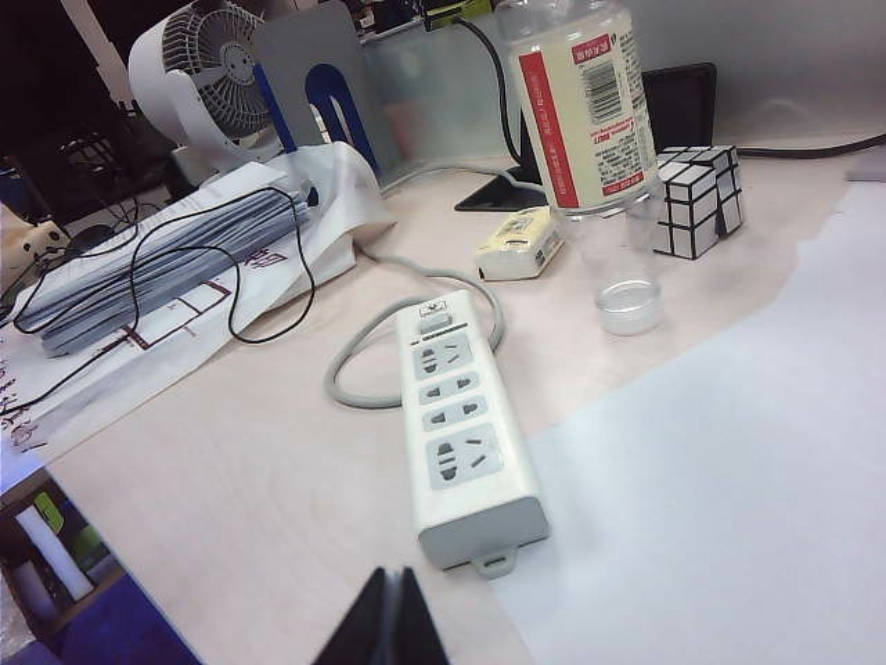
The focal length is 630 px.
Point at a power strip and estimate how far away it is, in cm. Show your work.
Pixel: (458, 426)
Opposite edges: (408, 453), (515, 421)
Size in the image = √((515 − 408)² + (453 − 421)²) = 112 px
True size ≈ 5.5 cm
Depth = focal length × true size ÷ size in the image = 630 × 5.5 ÷ 112 = 30.9 cm
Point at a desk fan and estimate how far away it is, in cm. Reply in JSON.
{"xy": [195, 71], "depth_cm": 91.0}
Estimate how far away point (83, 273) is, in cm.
67.4
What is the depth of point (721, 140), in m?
0.61
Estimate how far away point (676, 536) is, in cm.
26.3
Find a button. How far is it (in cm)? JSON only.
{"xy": [435, 319], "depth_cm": 40.4}
